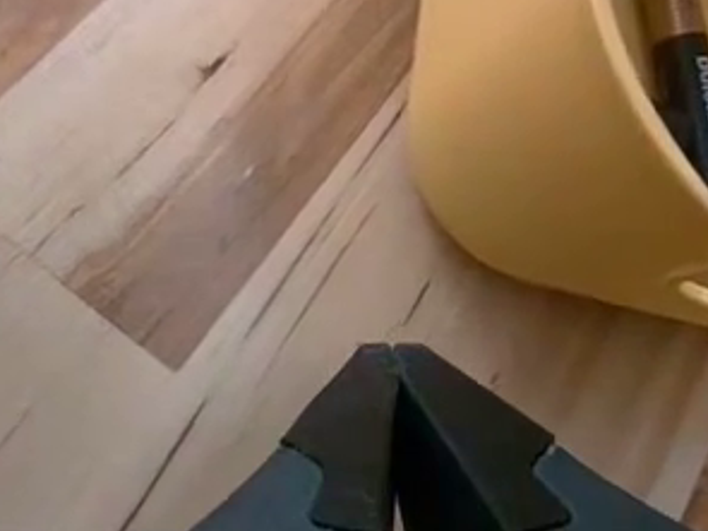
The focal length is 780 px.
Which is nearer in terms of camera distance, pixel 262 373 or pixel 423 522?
pixel 423 522

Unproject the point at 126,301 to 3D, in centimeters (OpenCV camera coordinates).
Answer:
(-3.3, 0.5, 11.1)

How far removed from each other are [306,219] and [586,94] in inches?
2.20

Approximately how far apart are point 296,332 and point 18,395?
4.1 cm

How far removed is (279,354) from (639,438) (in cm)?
6.9

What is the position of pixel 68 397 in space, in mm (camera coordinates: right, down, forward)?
(-39, 18, 106)

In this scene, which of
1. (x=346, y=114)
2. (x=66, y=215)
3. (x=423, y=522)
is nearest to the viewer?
(x=423, y=522)

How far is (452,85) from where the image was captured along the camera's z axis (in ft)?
0.343

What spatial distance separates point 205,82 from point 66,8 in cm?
2.3

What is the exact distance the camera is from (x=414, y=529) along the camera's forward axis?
0.090m

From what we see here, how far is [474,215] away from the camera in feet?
0.366

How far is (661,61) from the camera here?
14.8 cm

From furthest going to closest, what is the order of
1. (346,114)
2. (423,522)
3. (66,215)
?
1. (346,114)
2. (66,215)
3. (423,522)

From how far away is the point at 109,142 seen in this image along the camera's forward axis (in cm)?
11.4

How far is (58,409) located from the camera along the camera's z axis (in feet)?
0.345

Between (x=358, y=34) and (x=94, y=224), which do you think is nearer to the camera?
(x=94, y=224)

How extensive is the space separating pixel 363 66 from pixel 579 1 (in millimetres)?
62

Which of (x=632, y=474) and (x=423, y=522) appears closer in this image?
(x=423, y=522)

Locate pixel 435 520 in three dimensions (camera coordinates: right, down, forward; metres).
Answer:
(0.008, 0.027, 0.082)

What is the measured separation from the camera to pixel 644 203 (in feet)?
0.272

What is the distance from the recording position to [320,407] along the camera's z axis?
83 millimetres

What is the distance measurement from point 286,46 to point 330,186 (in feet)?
0.080

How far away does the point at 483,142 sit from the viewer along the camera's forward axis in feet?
0.325
